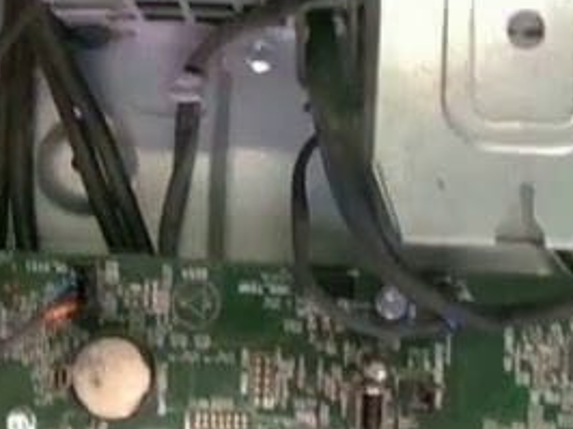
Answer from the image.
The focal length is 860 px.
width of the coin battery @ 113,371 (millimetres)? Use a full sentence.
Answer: The coin battery @ 113,371 has a width of 21 millimetres.
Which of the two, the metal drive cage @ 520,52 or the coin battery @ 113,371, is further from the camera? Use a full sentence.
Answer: Given the metal drive cage @ 520,52 and the coin battery @ 113,371, the farther one from the lens is the coin battery.
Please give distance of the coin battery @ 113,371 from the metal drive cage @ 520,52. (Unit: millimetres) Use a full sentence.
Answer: The real-world distance between the coin battery @ 113,371 and the metal drive cage @ 520,52 is approximately 129 millimetres.
